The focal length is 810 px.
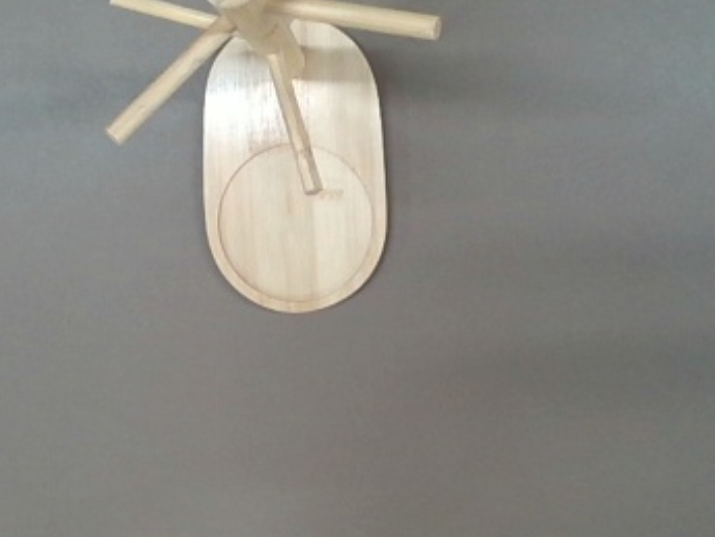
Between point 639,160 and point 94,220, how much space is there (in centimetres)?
41.6

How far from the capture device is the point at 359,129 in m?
0.60

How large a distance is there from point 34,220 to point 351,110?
0.850 ft

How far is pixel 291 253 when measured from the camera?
2.006 ft

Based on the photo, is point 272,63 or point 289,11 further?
point 272,63

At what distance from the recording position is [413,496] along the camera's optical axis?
64.3cm

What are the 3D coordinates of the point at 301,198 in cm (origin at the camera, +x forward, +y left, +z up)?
(60.6, 4.3, 5.3)

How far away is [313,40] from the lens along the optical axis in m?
0.59

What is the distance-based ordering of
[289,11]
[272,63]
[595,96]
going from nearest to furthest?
[289,11]
[272,63]
[595,96]

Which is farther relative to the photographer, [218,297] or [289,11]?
[218,297]

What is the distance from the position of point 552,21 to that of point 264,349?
32.6 centimetres

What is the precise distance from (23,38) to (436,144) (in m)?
0.32

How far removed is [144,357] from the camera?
62.6 centimetres

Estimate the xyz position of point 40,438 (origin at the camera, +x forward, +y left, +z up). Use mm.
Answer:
(633, 257, -138)

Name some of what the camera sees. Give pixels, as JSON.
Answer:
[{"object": "rack", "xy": [284, 135]}]

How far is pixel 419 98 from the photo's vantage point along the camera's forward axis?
23.83 inches

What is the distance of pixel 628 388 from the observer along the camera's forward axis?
63.5cm

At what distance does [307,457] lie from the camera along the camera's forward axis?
0.64 metres
